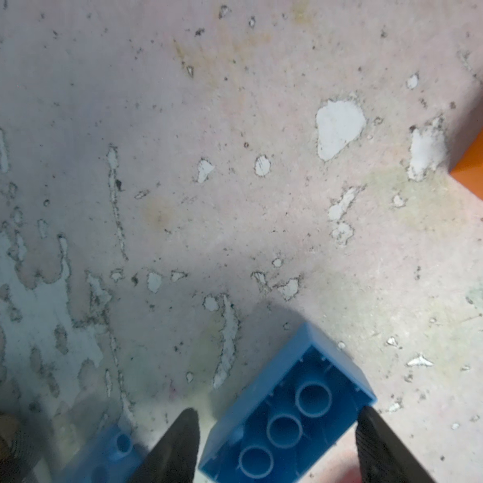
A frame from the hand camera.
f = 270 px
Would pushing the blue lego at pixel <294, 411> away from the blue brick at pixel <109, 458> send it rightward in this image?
Yes.
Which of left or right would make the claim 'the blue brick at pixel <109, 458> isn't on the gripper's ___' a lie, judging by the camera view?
Left.
